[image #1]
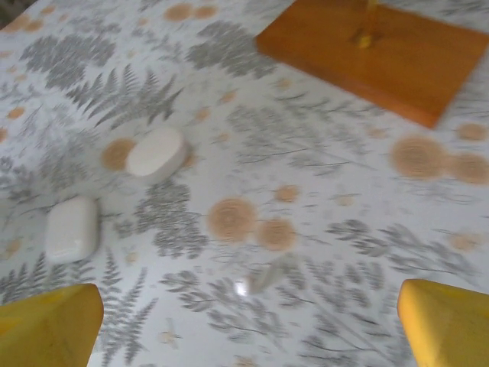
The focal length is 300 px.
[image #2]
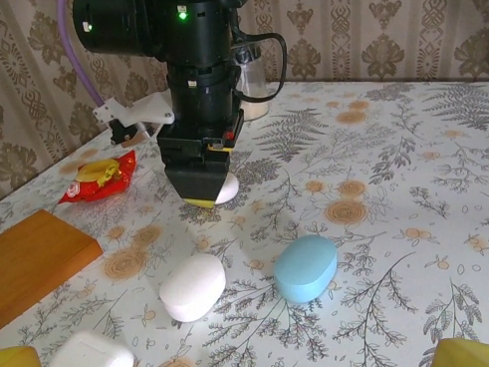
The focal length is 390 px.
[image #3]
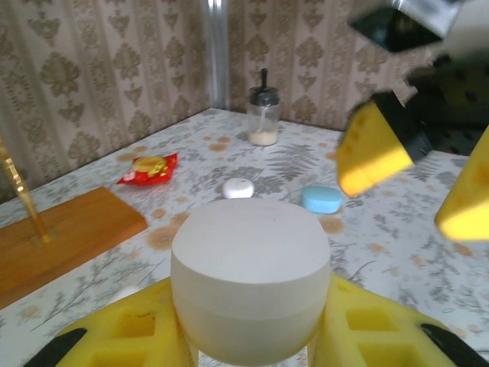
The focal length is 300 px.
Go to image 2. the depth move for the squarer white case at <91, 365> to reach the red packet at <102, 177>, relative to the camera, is farther
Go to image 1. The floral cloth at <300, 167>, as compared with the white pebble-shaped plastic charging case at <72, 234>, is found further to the right in the image.
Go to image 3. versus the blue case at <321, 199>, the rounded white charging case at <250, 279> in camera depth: closer
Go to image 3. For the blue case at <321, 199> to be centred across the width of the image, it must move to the left.
